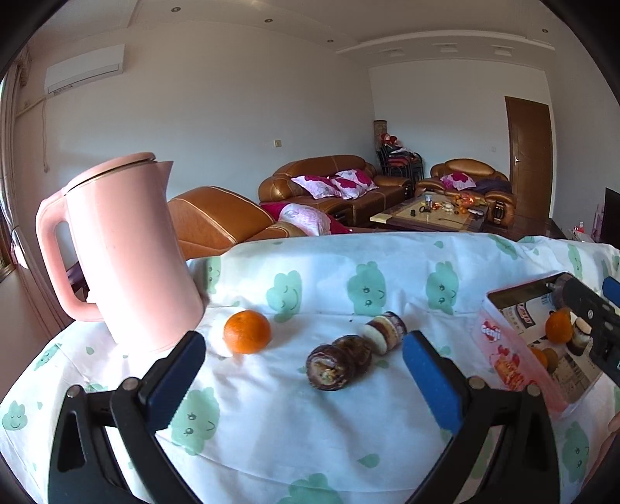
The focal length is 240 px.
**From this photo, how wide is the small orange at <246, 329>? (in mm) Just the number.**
47

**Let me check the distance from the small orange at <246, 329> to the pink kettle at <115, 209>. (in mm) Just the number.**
175

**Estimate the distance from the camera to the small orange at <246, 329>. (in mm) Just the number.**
213

